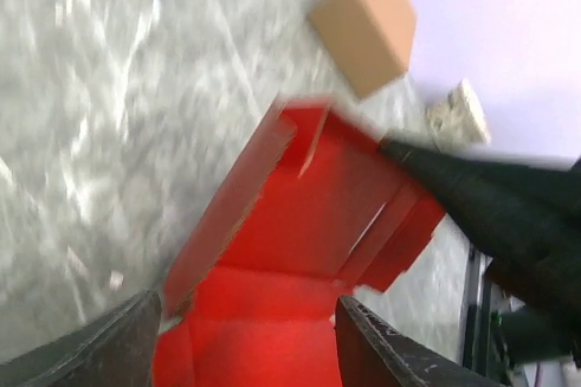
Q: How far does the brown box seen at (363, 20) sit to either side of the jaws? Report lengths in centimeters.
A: 9 centimeters right
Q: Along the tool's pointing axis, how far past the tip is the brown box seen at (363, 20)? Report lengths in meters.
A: 0.32 meters
